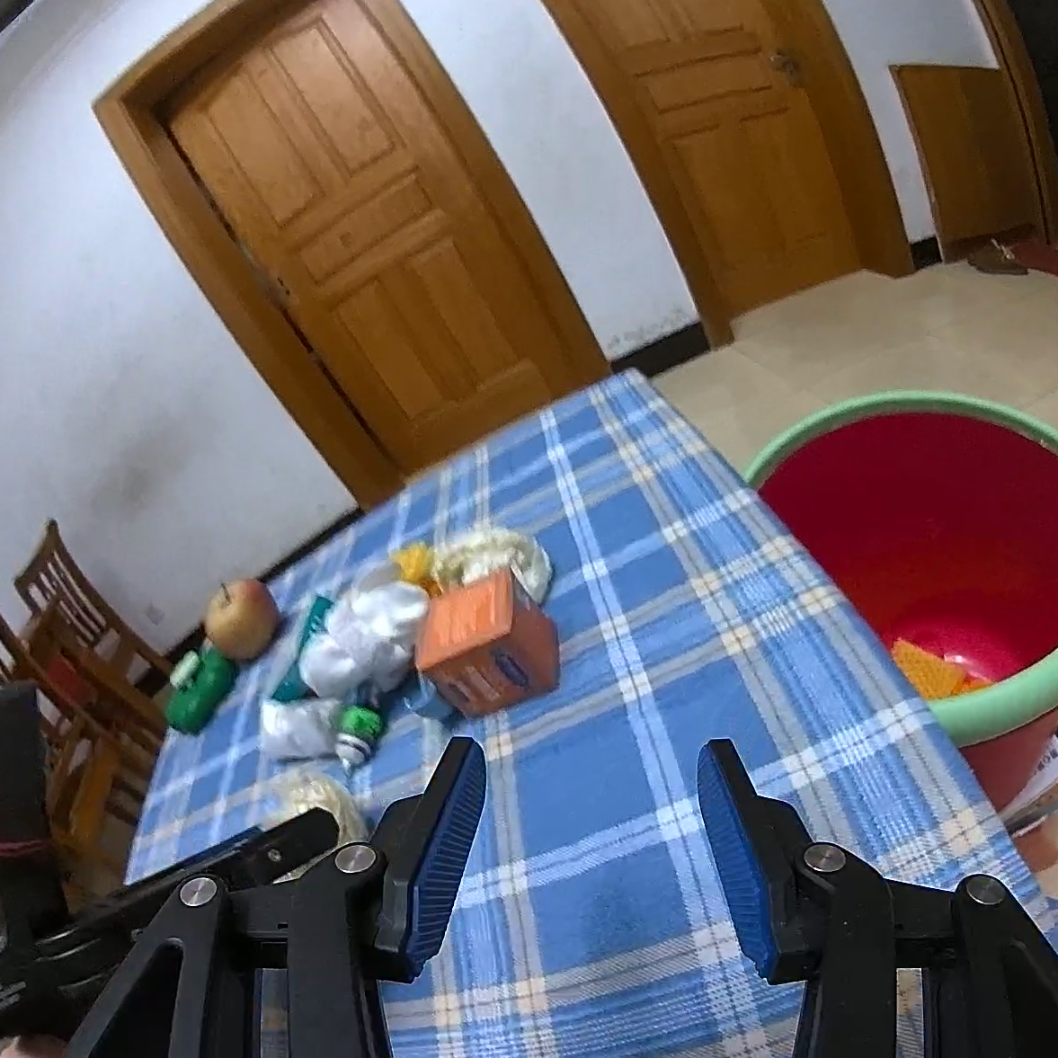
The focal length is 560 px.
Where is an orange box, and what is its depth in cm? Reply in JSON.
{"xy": [485, 644], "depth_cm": 22.8}
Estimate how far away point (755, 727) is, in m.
0.196
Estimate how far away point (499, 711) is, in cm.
25.8
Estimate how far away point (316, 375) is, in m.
1.661
